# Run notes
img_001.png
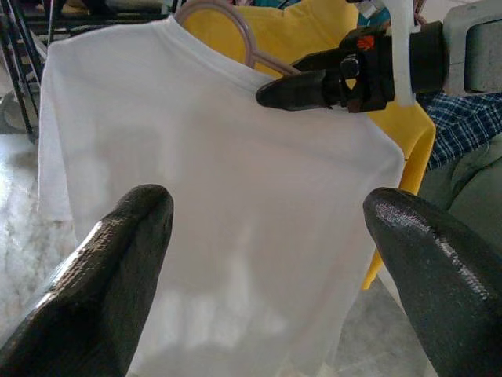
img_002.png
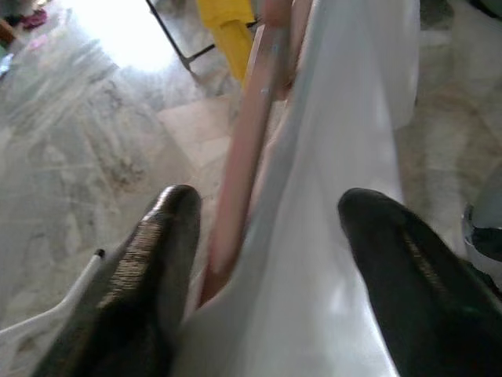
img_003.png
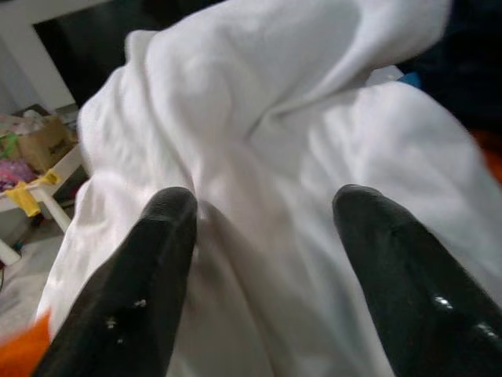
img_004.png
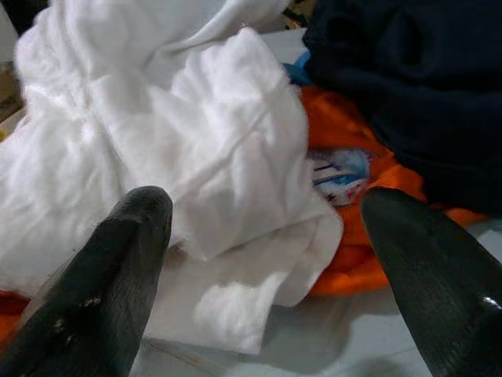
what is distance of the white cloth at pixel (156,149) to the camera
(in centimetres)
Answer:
13.6
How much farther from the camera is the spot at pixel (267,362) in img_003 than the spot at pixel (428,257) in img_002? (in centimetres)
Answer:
2.4
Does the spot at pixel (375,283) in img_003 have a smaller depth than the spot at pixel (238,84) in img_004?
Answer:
Yes.
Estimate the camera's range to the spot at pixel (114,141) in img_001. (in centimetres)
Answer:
36.0
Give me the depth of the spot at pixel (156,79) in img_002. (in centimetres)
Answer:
144.2
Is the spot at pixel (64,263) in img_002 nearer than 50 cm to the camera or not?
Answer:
No.
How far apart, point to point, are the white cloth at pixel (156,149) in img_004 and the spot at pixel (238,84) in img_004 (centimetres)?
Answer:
4.9
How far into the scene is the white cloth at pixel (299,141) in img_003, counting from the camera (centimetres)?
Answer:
13.4
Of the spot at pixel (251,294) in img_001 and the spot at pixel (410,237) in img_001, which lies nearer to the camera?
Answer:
spot at pixel (410,237) in img_001
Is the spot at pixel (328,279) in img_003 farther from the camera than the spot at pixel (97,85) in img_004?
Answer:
No.
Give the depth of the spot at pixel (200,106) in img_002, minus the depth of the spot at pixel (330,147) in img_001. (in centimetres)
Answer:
93.7
